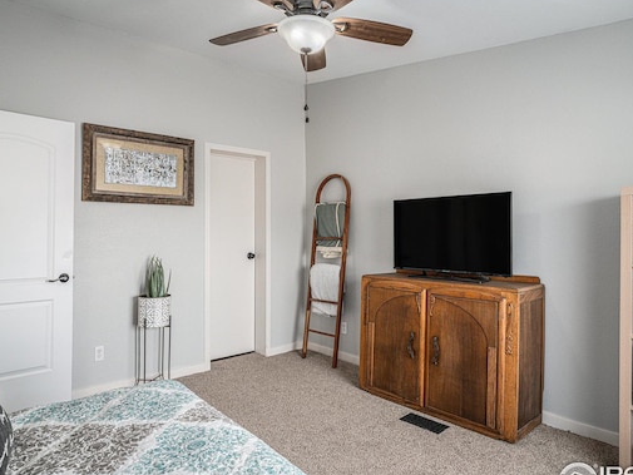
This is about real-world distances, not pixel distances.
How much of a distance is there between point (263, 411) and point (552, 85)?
2930 millimetres

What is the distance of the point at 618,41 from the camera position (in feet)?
8.74

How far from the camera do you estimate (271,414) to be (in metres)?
2.96

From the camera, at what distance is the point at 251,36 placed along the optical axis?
2.39m

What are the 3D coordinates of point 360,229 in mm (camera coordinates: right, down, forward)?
(408, -68, 4066)

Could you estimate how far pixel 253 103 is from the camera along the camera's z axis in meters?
4.13

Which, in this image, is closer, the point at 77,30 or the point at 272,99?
the point at 77,30

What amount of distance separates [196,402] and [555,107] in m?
2.80

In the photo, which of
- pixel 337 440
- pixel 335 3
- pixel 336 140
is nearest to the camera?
pixel 335 3

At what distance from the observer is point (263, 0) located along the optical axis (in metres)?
2.05

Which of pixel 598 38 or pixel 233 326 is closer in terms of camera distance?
pixel 598 38

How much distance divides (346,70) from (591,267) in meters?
2.53

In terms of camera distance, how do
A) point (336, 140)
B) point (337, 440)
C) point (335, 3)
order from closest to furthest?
point (335, 3) → point (337, 440) → point (336, 140)

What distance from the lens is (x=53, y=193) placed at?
2888 mm

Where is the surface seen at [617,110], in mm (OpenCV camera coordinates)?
(1811, -761, 2657)

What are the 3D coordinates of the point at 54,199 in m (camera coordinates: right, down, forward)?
(-1.76, -0.25, 2.90)

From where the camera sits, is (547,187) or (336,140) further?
(336,140)

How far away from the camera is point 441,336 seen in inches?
114

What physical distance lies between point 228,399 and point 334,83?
9.94 feet

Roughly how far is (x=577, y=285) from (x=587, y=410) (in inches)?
31.0

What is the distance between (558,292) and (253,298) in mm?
2730

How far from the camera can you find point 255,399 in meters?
3.22

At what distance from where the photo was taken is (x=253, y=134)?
163 inches
